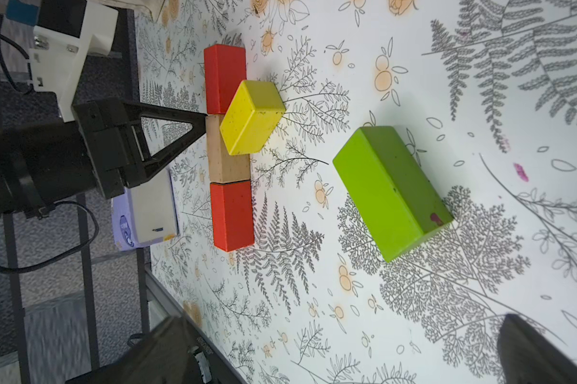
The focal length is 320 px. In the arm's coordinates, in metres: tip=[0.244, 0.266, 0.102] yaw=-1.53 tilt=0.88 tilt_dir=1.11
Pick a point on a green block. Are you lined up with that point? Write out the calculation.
Green block: at (404, 211)
Spot straight below the gripper: (477, 248)
Error right in the picture ≈ -0.021 m
Error up in the picture ≈ 0.018 m
Picture right, in the arm's axes = (cos(yaw), sin(yaw)) = (cos(-1.53), sin(-1.53)) = (0.041, -0.999)
Picture up, in the arm's axes = (-sin(yaw), cos(yaw)) = (0.999, 0.041)
Move = error right · picture right + error up · picture up = -0.021 · (0.041, -0.999) + 0.018 · (0.999, 0.041) = (0.017, 0.022) m
Goal = tip + move = (0.244, 0.266) + (0.017, 0.022) = (0.261, 0.288) m
Length of the move = √(0.017² + 0.022²) = 0.028 m
Lined up (within 0.02 m)? 0.028 ≥ 0.02, so no
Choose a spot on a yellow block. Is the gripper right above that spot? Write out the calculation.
Yellow block: at (257, 107)
Spot straight below the gripper: (477, 248)
Error right in the picture ≈ -0.160 m
Error up in the picture ≈ 0.067 m
Picture right, in the arm's axes = (cos(yaw), sin(yaw)) = (cos(-1.53), sin(-1.53)) = (0.041, -0.999)
Picture up, in the arm's axes = (-sin(yaw), cos(yaw)) = (0.999, 0.041)
Move = error right · picture right + error up · picture up = -0.160 · (0.041, -0.999) + 0.067 · (0.999, 0.041) = (0.060, 0.163) m
Goal = tip + move = (0.244, 0.266) + (0.060, 0.163) = (0.304, 0.429) m
Length of the move = √(0.060² + 0.163²) = 0.174 m
Lined up (within 0.02 m)? 0.174 ≥ 0.02, so no
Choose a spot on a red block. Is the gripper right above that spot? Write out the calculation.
Red block: at (225, 60)
Spot straight below the gripper: (477, 248)
Error right in the picture ≈ -0.224 m
Error up in the picture ≈ 0.108 m
Picture right, in the arm's axes = (cos(yaw), sin(yaw)) = (cos(-1.53), sin(-1.53)) = (0.041, -0.999)
Picture up, in the arm's axes = (-sin(yaw), cos(yaw)) = (0.999, 0.041)
Move = error right · picture right + error up · picture up = -0.224 · (0.041, -0.999) + 0.108 · (0.999, 0.041) = (0.099, 0.228) m
Goal = tip + move = (0.244, 0.266) + (0.099, 0.228) = (0.343, 0.494) m
Length of the move = √(0.099² + 0.228²) = 0.249 m
Lined up (within 0.02 m)? 0.249 ≥ 0.02, so no
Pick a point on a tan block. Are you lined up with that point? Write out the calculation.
Tan block: at (228, 167)
Spot straight below the gripper: (477, 248)
Error right in the picture ≈ -0.223 m
Error up in the picture ≈ 0.015 m
Picture right, in the arm's axes = (cos(yaw), sin(yaw)) = (cos(-1.53), sin(-1.53)) = (0.041, -0.999)
Picture up, in the arm's axes = (-sin(yaw), cos(yaw)) = (0.999, 0.041)
Move = error right · picture right + error up · picture up = -0.223 · (0.041, -0.999) + 0.015 · (0.999, 0.041) = (0.006, 0.223) m
Goal = tip + move = (0.244, 0.266) + (0.006, 0.223) = (0.250, 0.489) m
Length of the move = √(0.006² + 0.223²) = 0.223 m
Lined up (within 0.02 m)? 0.223 ≥ 0.02, so no
